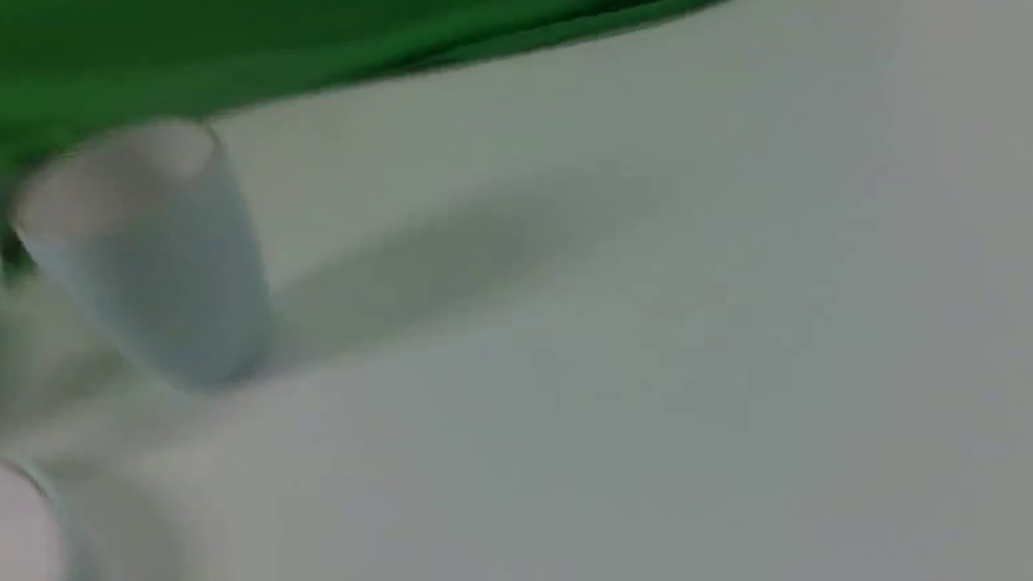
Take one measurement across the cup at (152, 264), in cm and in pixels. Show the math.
Actual span ≈ 6.4 cm
Endpoints: (76, 297), (253, 223)
Apparent span = √((253 - 76)² + (297 - 223)²) = 192 px
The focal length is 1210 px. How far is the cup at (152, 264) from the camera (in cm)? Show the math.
Distance = focal length · actual span / apparent span = 1210 · 6.4 / 192 = 40.3 cm
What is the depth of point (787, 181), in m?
0.46
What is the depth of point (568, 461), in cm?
38.2
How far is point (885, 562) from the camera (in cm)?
30.7
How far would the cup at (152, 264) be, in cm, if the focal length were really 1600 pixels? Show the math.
Distance = focal length · actual span / apparent span = 1600 · 6.4 / 192 = 53.3 cm
